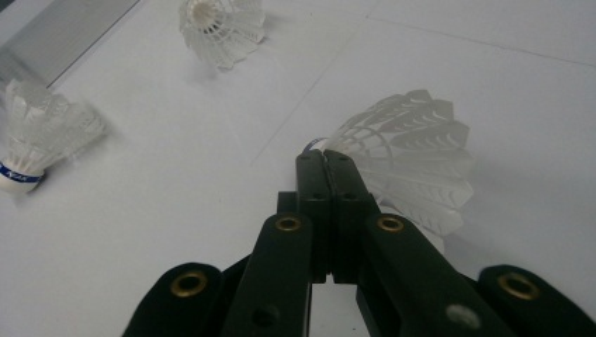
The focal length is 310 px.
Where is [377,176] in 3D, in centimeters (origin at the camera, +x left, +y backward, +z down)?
(-3.5, -13.3, 0.4)

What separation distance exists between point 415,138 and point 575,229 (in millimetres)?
77

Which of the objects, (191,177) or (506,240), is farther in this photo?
(191,177)

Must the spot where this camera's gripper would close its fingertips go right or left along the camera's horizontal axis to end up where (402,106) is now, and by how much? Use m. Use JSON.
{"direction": "right", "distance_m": 0.036}

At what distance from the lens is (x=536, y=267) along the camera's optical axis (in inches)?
4.91

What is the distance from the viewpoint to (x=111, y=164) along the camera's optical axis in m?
0.225

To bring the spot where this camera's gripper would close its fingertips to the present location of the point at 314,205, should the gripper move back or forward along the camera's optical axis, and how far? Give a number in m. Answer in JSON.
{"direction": "back", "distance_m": 0.031}

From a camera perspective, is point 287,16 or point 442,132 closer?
point 442,132

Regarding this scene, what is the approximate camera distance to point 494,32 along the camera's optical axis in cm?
18.1

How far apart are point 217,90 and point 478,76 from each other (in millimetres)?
172

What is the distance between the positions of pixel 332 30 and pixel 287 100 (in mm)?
66

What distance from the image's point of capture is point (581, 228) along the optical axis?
12.6 centimetres

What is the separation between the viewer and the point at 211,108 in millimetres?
221

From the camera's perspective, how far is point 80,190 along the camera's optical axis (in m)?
0.223

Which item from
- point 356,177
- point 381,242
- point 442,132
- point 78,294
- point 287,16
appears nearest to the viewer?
point 381,242

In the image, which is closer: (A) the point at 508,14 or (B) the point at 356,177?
(B) the point at 356,177

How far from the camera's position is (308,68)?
0.211 meters

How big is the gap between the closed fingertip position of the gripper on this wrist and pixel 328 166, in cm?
1.0

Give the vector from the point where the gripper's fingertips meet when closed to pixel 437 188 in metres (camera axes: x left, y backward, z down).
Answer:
(-0.047, -0.008, 0.002)

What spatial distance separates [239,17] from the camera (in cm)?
25.8

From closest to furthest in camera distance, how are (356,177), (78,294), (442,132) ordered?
(356,177)
(442,132)
(78,294)

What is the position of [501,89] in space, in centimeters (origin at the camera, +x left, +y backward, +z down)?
(-11.0, -16.4, -4.3)

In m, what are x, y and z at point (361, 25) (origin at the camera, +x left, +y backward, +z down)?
(-0.046, -0.215, -0.100)

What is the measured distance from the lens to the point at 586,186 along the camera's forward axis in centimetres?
13.3

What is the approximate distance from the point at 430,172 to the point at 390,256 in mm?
73

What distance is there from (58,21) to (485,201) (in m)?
0.468

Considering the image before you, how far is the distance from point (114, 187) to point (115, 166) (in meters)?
0.018
